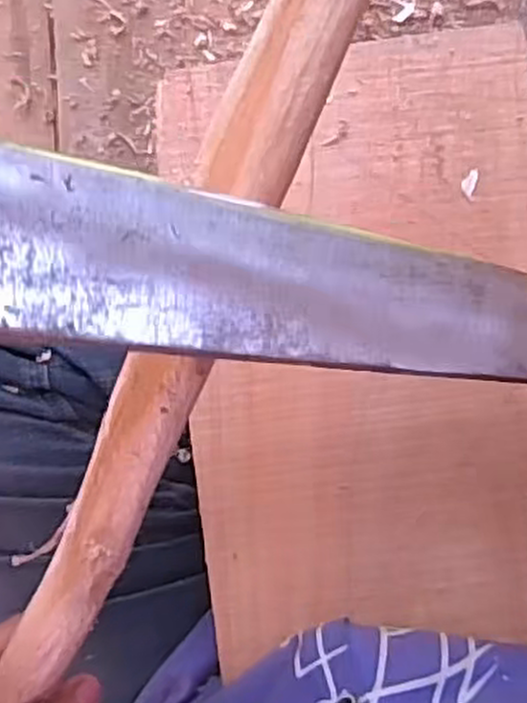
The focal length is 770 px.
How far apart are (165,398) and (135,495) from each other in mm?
36

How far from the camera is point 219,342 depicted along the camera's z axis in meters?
0.187

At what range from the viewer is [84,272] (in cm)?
17.5

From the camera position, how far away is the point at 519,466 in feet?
1.289

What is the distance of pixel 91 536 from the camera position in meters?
0.247

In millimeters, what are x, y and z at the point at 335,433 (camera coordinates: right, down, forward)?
(39, 42, 397)

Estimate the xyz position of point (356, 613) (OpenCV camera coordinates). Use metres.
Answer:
(0.050, 0.137, 0.402)

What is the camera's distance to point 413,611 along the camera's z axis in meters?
0.402

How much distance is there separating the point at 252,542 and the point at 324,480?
50mm

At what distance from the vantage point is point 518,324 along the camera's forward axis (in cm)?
23.6

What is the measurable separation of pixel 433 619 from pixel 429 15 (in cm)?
40.8

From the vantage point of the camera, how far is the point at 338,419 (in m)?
0.397

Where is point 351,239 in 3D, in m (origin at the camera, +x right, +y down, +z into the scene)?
(0.025, -0.031, 0.213)

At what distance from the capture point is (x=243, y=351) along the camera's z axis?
19.0 cm

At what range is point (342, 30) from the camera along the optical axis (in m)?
0.189
